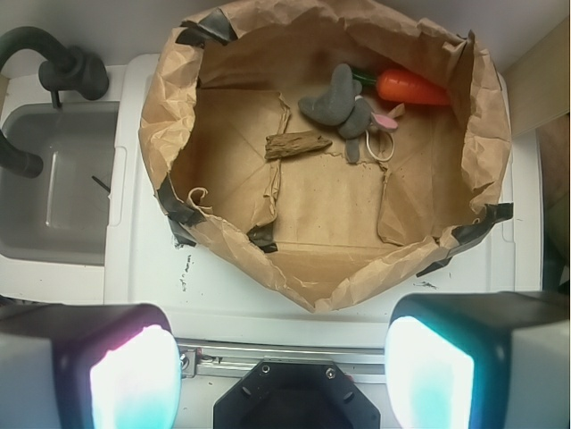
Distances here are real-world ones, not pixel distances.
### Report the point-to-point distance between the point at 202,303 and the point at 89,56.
Looks like 281 millimetres.

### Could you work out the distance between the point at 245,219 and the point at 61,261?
About 215 millimetres, straight-line.

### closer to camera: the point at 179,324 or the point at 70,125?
That would be the point at 179,324.

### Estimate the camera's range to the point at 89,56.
That's 291 millimetres.

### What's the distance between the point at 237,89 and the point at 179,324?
That's roughly 242 millimetres.

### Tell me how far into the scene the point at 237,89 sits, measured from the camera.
I'd estimate 298 millimetres.

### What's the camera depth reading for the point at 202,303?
Roughly 286 millimetres.

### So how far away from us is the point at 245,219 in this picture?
282 millimetres from the camera.

